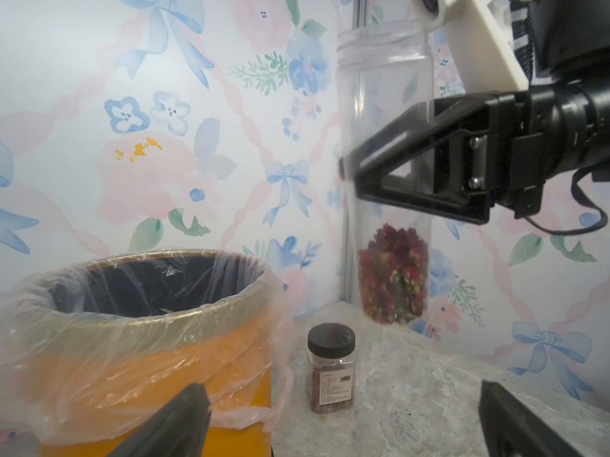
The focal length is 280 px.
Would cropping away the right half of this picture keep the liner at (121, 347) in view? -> yes
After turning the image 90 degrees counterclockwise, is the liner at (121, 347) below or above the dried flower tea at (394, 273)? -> below
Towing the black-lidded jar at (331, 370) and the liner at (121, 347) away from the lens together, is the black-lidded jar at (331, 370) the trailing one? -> no
